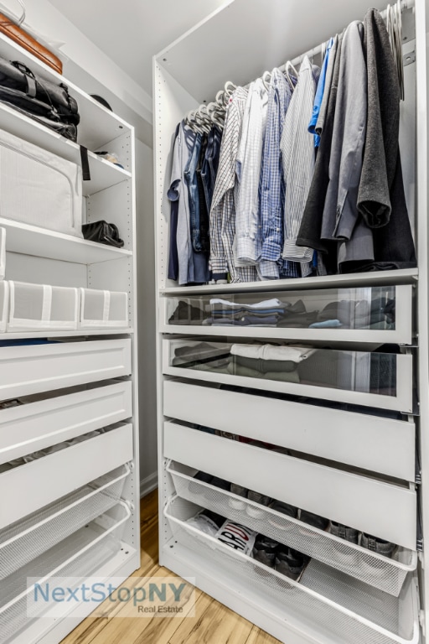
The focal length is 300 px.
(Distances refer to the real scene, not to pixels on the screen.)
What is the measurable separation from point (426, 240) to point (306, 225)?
1.02 feet

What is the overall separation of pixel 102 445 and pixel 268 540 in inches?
30.5

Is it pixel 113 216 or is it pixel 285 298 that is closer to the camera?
pixel 285 298

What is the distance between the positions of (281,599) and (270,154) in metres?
1.65

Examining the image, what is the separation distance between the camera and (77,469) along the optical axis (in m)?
1.12

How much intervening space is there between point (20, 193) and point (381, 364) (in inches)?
48.0

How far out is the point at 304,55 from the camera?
1109 mm

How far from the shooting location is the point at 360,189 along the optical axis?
760mm

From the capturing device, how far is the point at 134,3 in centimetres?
127

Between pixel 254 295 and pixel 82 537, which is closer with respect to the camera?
pixel 254 295

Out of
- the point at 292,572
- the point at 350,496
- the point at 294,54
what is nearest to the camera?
the point at 350,496

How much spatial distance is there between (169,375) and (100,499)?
0.61 metres

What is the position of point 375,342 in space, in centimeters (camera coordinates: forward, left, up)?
(86, -46, -6)

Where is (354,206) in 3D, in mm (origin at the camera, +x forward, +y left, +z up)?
(810, -377, 311)

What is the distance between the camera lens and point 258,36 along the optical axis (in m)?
1.22

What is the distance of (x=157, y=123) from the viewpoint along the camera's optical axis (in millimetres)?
1335

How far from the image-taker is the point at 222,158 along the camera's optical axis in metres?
1.19

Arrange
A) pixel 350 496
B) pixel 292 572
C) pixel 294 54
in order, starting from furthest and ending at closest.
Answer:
pixel 294 54 → pixel 292 572 → pixel 350 496

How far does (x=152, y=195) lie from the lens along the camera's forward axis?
1962mm

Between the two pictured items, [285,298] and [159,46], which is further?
[159,46]

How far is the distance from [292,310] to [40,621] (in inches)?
55.2

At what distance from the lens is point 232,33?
1.21 metres

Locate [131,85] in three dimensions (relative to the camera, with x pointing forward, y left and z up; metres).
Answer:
(1.66, 0.46, 1.31)
